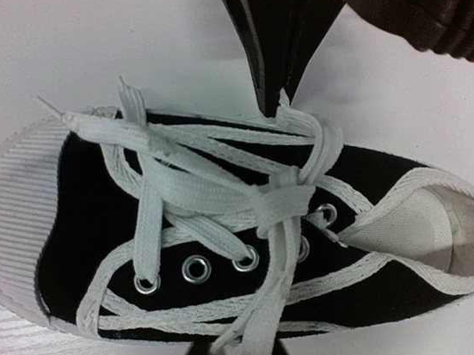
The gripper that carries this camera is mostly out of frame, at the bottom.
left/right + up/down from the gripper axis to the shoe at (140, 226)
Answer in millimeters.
30 millimeters to the left, then 41 millimeters up
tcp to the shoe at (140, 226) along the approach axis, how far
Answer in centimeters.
around 1.4 centimeters
